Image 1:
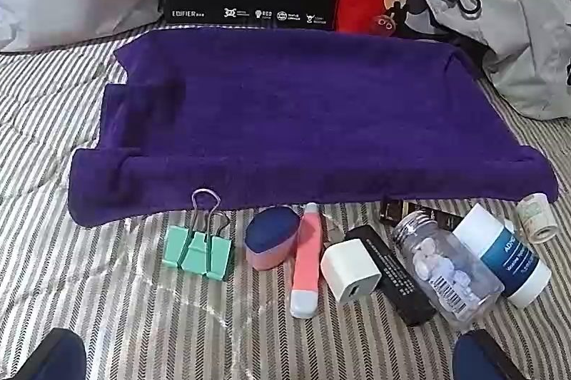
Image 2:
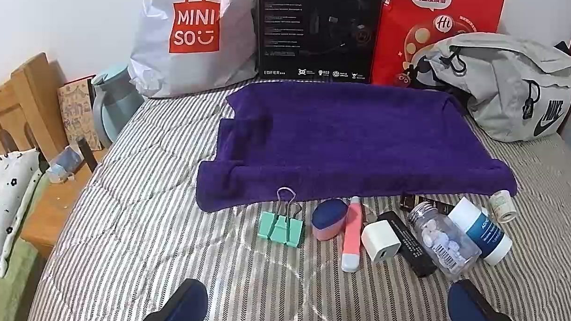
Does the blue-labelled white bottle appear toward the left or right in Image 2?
right
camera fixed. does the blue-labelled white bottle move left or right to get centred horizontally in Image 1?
left
